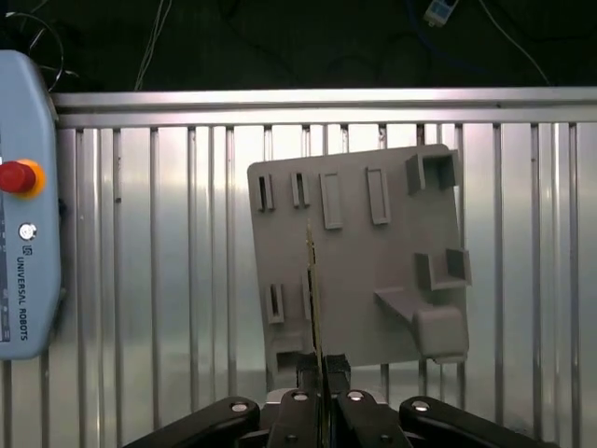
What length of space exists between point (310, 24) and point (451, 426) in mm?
1311

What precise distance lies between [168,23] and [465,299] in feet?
4.184

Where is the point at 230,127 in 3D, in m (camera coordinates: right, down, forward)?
(-0.071, -0.107, 0.389)

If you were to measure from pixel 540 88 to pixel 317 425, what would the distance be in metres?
0.424

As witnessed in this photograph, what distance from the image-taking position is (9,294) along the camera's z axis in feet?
1.138

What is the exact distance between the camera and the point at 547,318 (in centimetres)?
37.8

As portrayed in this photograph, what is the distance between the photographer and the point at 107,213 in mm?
386

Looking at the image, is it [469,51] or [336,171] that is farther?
[469,51]

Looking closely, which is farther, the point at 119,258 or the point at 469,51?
the point at 469,51

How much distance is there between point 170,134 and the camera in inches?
15.18

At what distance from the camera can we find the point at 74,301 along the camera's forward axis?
15.15 inches

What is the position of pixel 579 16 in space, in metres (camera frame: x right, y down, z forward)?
(0.923, -0.696, 1.200)

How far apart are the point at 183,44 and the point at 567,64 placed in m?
1.266

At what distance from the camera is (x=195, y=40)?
47.58 inches

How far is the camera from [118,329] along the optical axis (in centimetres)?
38.6

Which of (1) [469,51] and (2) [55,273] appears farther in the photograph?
(1) [469,51]

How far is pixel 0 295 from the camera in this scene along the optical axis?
0.351 metres

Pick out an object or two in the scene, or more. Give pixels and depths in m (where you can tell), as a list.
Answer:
- ram (312,280)
- plate (358,271): 0.373 m
